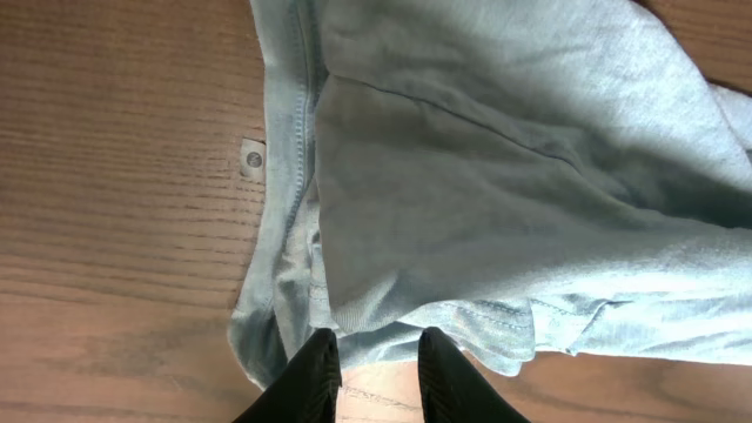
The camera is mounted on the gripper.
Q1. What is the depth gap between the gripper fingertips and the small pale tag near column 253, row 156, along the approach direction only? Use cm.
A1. Something like 8.1 centimetres.

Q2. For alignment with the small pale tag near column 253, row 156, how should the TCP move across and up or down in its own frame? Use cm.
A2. The in-plane displacement from the gripper axis to the small pale tag near column 253, row 156 amounts to 5.1 centimetres left and 2.3 centimetres up.

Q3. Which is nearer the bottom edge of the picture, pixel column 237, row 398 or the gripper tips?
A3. Pixel column 237, row 398 is closer to the bottom edge than the gripper tips.

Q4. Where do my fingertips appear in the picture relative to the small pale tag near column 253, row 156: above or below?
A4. The fingertips appear below the small pale tag near column 253, row 156 in the picture.

